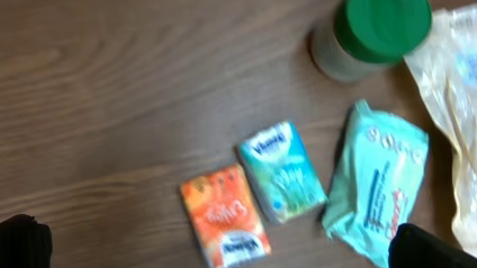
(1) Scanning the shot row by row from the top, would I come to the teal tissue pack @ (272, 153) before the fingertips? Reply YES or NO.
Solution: YES.
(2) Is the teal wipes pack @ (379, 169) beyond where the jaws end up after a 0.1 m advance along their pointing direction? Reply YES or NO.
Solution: YES.
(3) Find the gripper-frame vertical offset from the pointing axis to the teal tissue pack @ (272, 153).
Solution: Down: 0.09 m.
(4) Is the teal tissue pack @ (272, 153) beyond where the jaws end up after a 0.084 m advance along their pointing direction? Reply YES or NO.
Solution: YES.
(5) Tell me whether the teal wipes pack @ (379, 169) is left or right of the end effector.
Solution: Right.
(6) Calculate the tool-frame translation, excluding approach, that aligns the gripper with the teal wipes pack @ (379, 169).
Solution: Right: 0.14 m / down: 0.11 m.
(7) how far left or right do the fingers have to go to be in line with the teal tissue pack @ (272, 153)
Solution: Right: 0.04 m.
